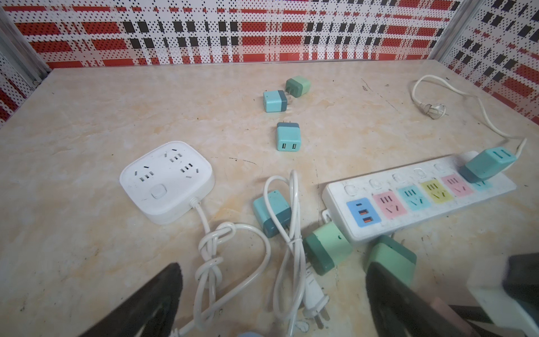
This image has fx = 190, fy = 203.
If the power strip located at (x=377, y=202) and the teal cube-shaped charger plug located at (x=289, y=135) exchange spots in this image, where does the power strip sit relative to the teal cube-shaped charger plug, right or left?
=> left
Viewed upside down, would the teal cube-shaped charger plug look lower in the photo than the power strip?
=> yes
Counting pixel columns from the left edge, does the power strip come before the middle column?
=> no
